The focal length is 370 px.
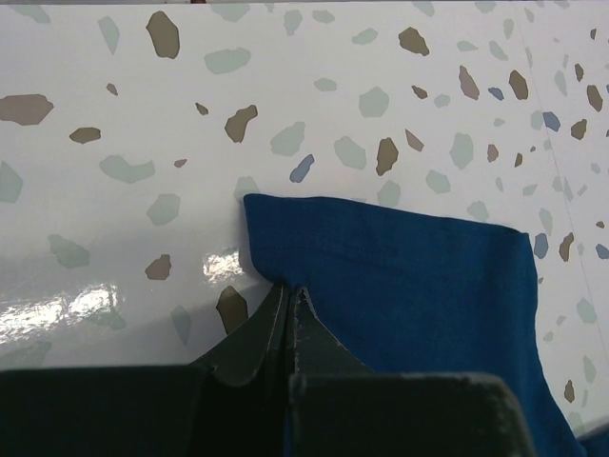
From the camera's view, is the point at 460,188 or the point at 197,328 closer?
the point at 197,328

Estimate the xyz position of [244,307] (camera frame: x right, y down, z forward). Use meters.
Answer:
(-0.028, 0.032, 0.154)

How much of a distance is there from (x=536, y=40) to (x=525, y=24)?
12 mm

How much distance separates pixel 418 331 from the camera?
0.181m

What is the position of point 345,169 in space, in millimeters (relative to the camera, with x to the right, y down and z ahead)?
(17, -29, 178)

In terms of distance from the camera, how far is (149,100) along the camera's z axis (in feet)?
0.490

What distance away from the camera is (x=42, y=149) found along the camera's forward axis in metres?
0.135

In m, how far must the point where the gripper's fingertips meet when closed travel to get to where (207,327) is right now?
0.036

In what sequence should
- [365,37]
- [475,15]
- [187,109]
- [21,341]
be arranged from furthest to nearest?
[475,15]
[365,37]
[187,109]
[21,341]

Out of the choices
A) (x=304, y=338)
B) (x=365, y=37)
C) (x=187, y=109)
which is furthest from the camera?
(x=365, y=37)

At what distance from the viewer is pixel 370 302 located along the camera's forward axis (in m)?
0.172

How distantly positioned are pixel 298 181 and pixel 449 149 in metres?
0.090

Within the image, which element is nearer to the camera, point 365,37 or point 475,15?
point 365,37

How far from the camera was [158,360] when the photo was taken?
0.141 meters

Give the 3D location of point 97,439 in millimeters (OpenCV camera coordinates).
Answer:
(-17, 17, 30)

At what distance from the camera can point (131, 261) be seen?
0.141m

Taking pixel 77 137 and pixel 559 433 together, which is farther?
pixel 559 433

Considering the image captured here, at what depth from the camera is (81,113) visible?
140 millimetres

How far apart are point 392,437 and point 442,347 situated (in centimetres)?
17.1

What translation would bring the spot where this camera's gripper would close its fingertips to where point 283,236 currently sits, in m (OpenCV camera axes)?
(-0.003, -0.022, 0.009)

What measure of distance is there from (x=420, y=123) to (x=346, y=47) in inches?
2.14

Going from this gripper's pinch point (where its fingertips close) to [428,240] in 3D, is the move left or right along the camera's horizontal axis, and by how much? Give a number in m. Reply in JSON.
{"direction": "right", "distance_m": 0.067}

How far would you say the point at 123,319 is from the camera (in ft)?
0.454

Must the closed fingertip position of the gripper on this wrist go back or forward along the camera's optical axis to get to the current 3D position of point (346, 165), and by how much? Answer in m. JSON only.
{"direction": "forward", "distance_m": 0.030}

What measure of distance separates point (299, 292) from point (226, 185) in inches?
2.27

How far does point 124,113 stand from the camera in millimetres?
146

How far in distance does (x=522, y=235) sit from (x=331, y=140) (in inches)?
4.83
